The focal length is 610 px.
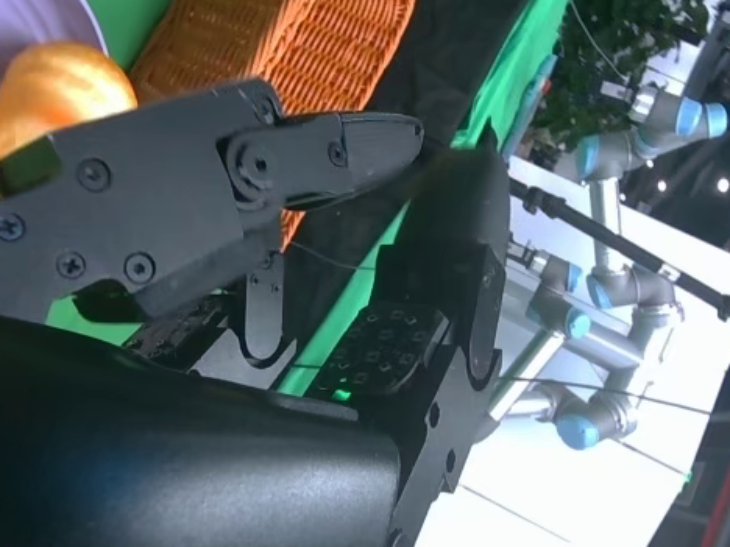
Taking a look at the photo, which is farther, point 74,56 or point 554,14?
point 554,14

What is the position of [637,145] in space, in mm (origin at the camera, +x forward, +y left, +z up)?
(1447, -667, 314)

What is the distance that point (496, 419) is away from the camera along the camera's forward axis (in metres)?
1.465

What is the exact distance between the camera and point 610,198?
165.9 cm

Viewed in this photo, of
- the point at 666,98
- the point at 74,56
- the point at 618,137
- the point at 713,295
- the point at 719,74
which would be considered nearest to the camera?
the point at 74,56

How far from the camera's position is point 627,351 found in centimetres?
167.3

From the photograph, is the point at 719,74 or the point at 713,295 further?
the point at 719,74

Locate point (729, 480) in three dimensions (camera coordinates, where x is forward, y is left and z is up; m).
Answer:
(3.452, -2.207, -1.258)

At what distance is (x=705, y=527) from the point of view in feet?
11.720

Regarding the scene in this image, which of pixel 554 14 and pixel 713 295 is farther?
pixel 554 14

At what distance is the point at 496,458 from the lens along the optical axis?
1.911m

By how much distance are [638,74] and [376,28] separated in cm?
407.8

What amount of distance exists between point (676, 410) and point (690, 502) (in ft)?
8.540

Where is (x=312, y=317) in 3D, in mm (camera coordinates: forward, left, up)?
(921, 77, -66)

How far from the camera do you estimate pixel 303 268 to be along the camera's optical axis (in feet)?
3.070

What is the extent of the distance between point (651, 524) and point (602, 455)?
10.04 inches

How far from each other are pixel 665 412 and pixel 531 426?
42.4 centimetres

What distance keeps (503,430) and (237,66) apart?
1.773m

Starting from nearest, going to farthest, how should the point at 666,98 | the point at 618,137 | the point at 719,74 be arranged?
the point at 666,98
the point at 618,137
the point at 719,74

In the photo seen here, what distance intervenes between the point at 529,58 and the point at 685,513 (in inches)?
145.42

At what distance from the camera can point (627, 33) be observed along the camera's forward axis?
3.835m

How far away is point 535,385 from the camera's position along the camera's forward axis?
67.42 inches

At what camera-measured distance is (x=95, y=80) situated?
0.269m
